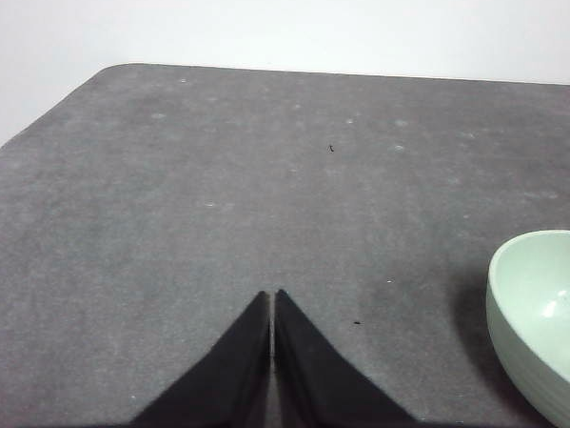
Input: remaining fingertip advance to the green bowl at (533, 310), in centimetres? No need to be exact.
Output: 12 centimetres.
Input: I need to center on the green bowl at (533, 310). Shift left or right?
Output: Right.
